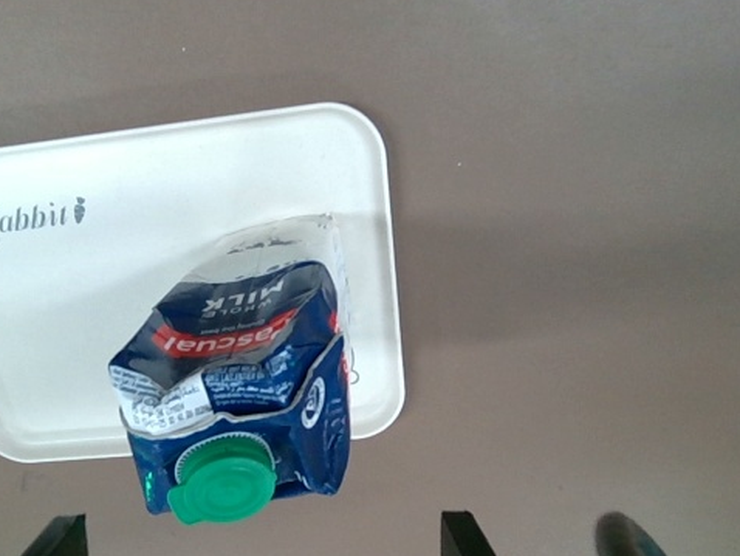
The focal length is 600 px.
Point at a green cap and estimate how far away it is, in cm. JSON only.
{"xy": [226, 476], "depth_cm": 18.7}
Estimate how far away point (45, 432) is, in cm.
43.2
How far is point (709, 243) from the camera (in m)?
0.360
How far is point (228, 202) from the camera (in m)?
0.364
